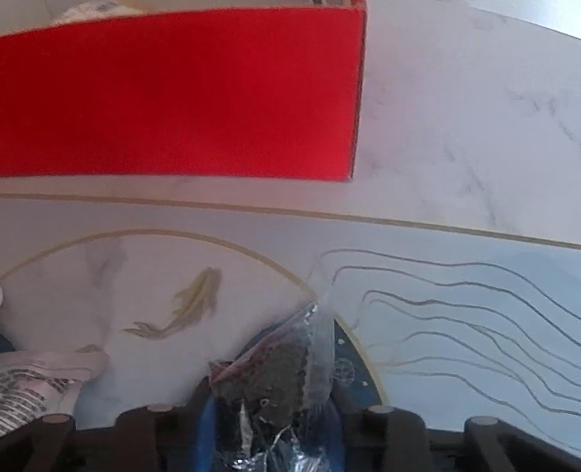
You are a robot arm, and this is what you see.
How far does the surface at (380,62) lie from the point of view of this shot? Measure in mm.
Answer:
approximately 342mm
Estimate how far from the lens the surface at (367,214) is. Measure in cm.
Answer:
approximately 25.2cm
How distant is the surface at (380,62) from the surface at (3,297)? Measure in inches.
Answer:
approximately 11.8in
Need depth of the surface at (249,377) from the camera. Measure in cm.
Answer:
approximately 13.5cm
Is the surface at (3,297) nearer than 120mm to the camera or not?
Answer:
no
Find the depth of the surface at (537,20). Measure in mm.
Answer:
approximately 982mm
